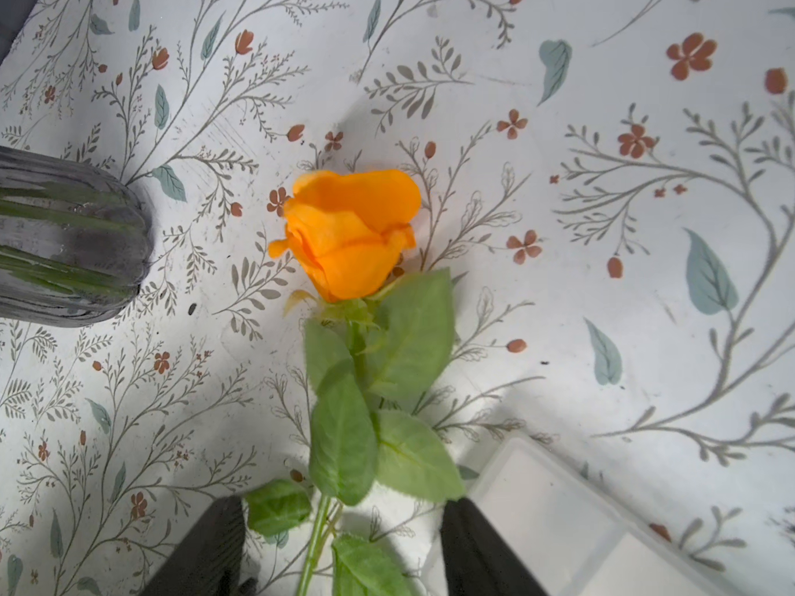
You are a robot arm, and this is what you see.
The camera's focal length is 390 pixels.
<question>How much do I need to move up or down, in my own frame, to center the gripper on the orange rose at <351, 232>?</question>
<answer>3.7 centimeters up</answer>
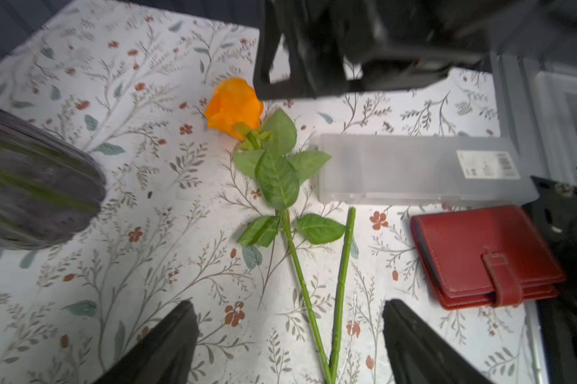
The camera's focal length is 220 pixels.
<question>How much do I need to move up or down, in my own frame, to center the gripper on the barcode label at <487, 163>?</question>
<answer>0.4 centimeters up</answer>
